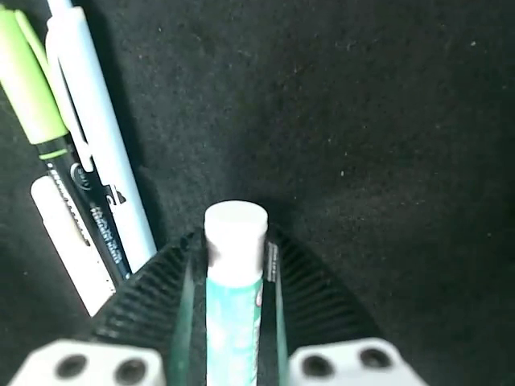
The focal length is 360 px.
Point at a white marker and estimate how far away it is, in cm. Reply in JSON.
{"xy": [68, 240], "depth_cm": 14.3}
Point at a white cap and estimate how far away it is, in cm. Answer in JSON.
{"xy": [234, 229], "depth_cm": 11.9}
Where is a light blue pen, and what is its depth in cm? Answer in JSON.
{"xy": [96, 137], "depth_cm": 12.5}
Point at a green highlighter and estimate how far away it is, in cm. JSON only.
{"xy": [28, 88], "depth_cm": 12.0}
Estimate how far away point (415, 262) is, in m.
0.15
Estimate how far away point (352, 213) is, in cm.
13.8
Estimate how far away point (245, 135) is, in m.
0.13
